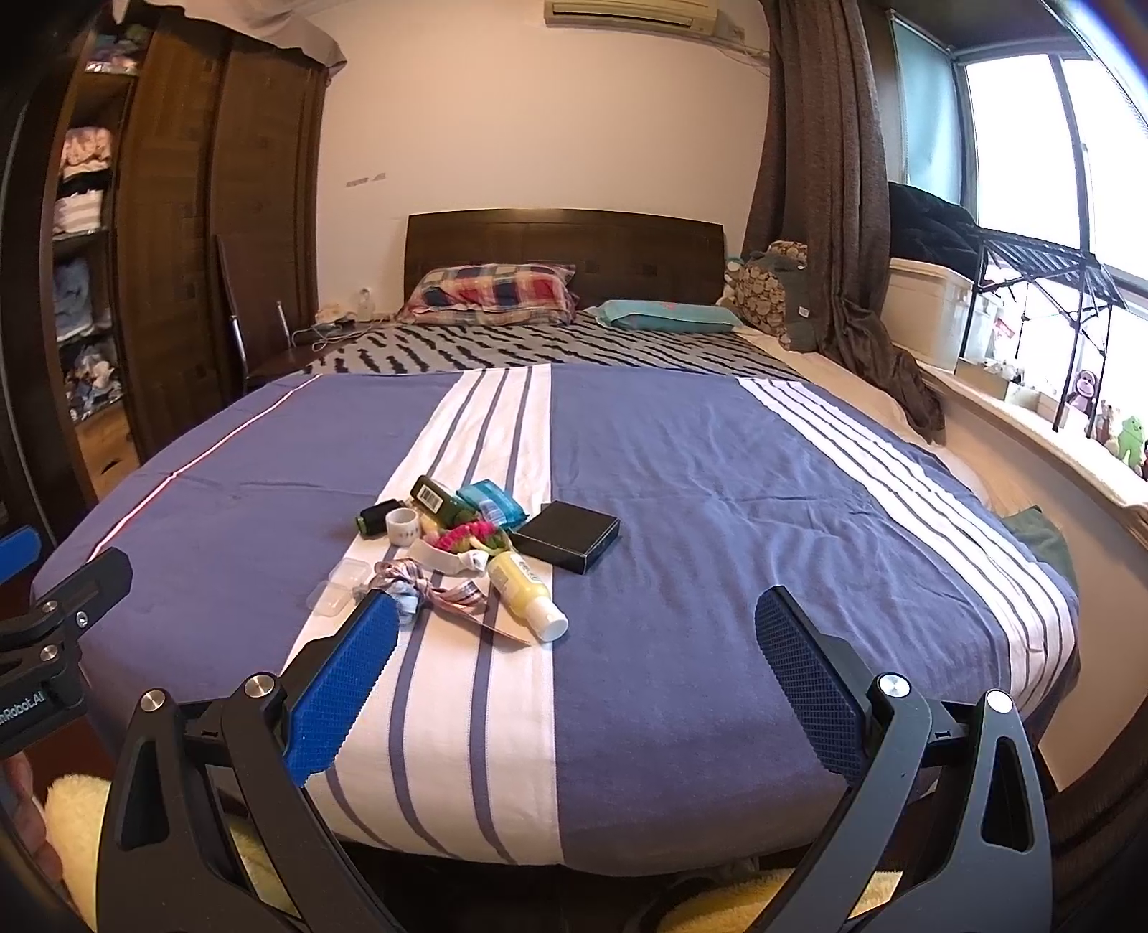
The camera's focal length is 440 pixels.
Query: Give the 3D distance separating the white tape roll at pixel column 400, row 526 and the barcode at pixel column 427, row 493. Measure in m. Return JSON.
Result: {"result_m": 0.044}
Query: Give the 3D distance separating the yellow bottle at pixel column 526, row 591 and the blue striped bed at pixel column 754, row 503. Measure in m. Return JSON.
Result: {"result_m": 0.310}
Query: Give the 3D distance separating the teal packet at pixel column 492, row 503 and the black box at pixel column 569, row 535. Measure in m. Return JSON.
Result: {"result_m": 0.094}
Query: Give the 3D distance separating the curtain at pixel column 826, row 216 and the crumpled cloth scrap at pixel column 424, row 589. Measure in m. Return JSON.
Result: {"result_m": 1.676}
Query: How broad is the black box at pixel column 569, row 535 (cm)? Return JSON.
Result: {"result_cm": 7.9}
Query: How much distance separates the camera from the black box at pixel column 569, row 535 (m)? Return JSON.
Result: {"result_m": 0.387}
